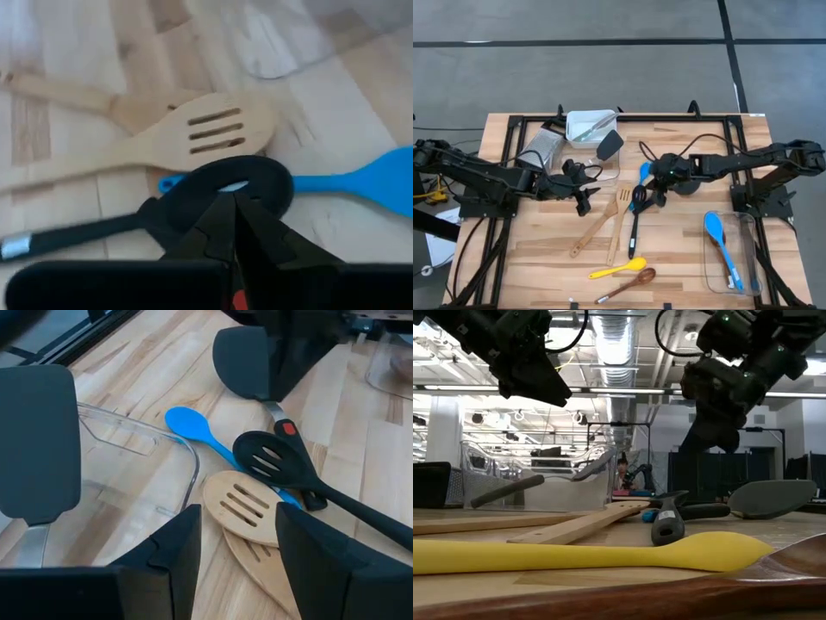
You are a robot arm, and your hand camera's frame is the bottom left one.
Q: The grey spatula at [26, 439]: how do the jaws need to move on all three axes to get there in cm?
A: 15.8 centimeters left, then 0.3 centimeters up, then 11.2 centimeters forward
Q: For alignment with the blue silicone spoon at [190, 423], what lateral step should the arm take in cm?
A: 4.3 centimeters left
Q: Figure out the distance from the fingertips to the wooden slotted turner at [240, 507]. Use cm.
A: 16.7 centimeters
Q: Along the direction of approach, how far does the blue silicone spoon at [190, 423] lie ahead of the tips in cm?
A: 24.6 centimeters
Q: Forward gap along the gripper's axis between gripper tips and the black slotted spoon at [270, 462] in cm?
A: 18.4 centimeters
